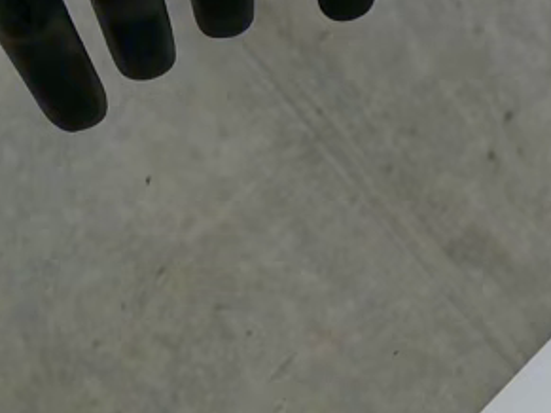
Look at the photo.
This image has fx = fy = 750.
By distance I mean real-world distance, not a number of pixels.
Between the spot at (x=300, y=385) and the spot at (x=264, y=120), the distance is 211 mm.
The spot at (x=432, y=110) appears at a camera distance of 629 mm.
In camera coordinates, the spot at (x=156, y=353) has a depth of 566 mm.
